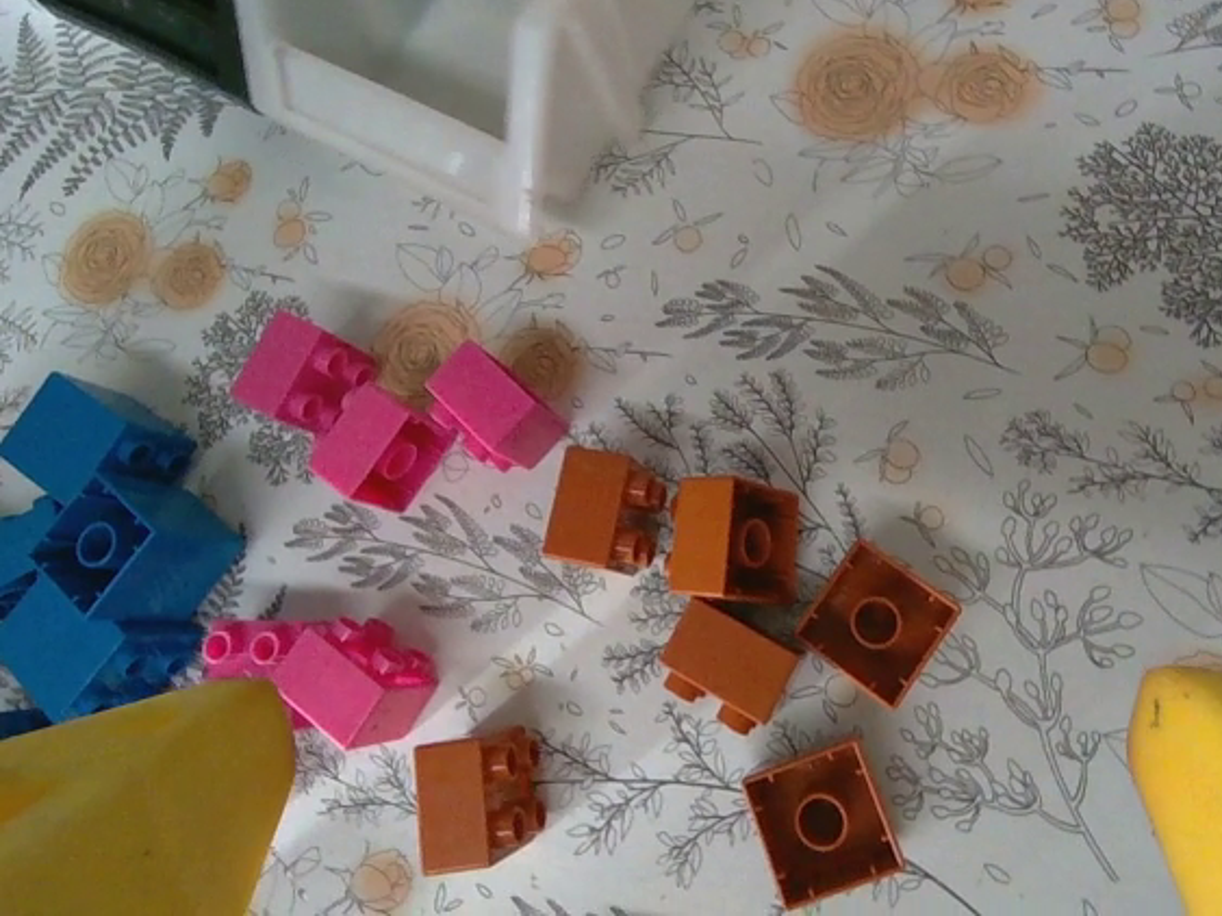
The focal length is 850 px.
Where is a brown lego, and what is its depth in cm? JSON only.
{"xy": [880, 624], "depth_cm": 22.1}
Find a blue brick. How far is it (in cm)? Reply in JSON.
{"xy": [137, 548], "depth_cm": 24.1}
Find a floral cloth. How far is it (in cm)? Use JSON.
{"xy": [986, 242], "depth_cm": 26.3}
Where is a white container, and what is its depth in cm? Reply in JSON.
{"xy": [465, 31], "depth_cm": 32.3}
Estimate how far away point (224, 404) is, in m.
0.298
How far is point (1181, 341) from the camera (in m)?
0.245
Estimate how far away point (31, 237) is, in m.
0.336
